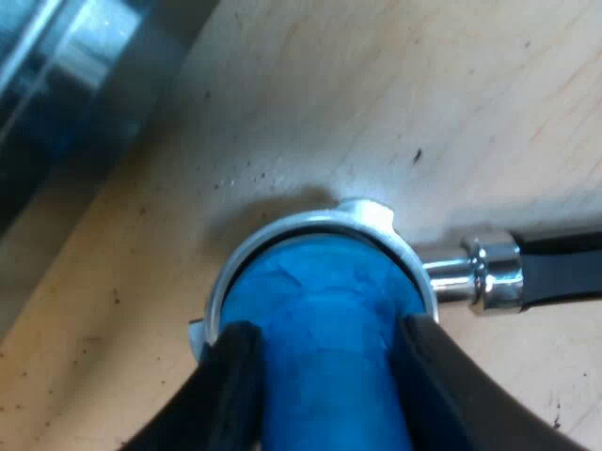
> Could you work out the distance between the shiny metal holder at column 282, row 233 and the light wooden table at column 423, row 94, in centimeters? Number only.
7.7
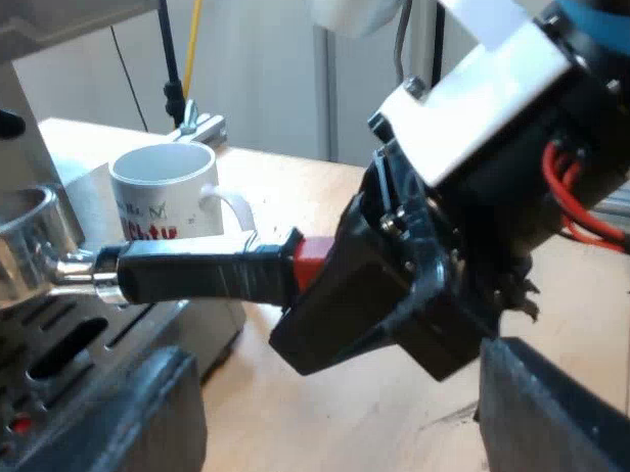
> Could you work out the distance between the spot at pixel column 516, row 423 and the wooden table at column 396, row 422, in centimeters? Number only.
28.7
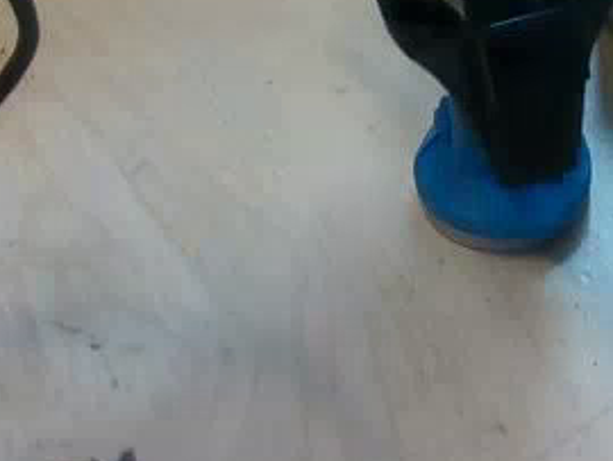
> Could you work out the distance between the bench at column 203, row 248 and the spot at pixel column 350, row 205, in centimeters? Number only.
4.4
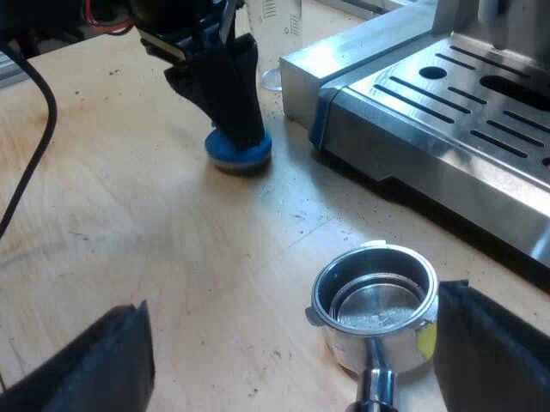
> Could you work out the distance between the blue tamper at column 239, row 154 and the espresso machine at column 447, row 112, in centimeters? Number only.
14.2
